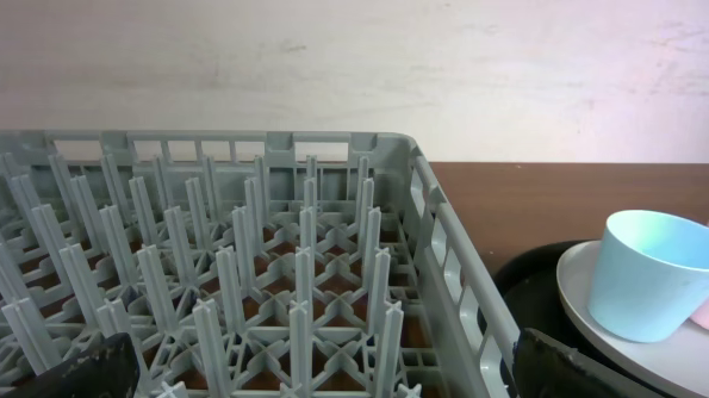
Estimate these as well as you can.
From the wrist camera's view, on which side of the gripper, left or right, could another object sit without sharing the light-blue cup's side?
left
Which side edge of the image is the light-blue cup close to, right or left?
right
